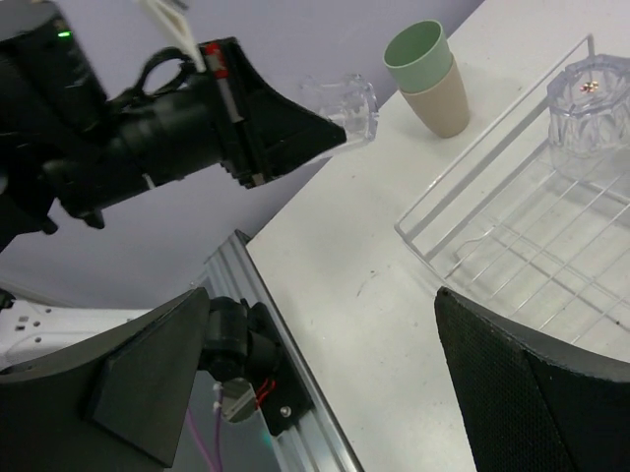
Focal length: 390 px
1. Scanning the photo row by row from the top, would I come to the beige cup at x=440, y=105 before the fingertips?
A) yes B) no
A
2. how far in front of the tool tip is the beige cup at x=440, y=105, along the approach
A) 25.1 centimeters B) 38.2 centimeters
B
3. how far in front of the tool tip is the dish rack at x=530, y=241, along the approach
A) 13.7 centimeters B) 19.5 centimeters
B
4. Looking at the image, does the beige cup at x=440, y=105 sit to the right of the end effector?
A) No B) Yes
B
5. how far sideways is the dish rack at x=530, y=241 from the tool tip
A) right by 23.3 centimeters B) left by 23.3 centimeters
A
